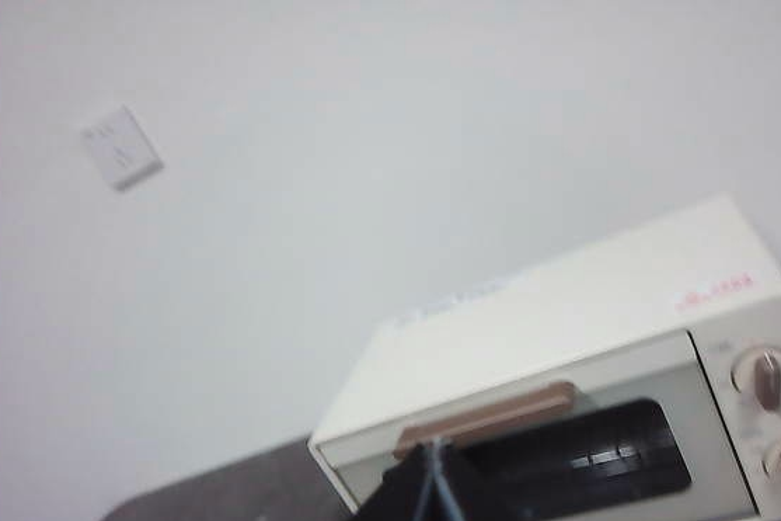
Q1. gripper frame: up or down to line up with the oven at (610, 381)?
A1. Move down.

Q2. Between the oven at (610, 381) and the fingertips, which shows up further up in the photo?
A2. The oven at (610, 381) is further up in the photo.

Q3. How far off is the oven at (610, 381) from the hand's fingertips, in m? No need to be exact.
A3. Distance is 0.31 m.

